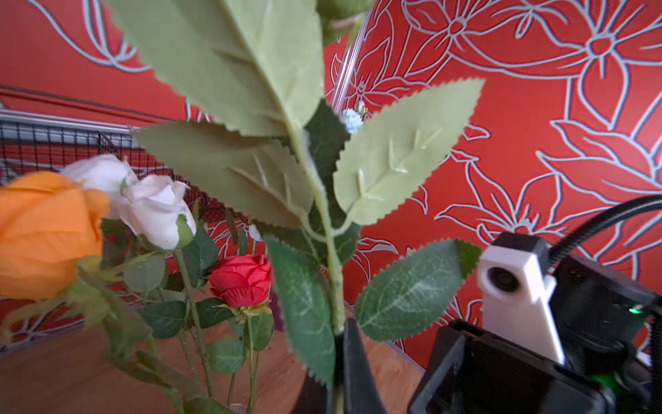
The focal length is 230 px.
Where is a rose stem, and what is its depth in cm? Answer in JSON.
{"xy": [178, 252], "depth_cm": 20.5}
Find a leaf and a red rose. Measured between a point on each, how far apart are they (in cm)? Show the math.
Leaf: pixel (396, 150), depth ≈ 7.1 cm
Red rose: pixel (240, 278), depth ≈ 24.6 cm
Gap in the image plane ≈ 15.2 cm
Depth gap = 24.6 - 7.1 = 17.5 cm
Total distance = √(gap in the image plane² + depth gap²) = √(15.2² + 17.5²) = 23.2 cm
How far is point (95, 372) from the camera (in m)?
0.42
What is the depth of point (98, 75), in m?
0.37
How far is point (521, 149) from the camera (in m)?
0.56
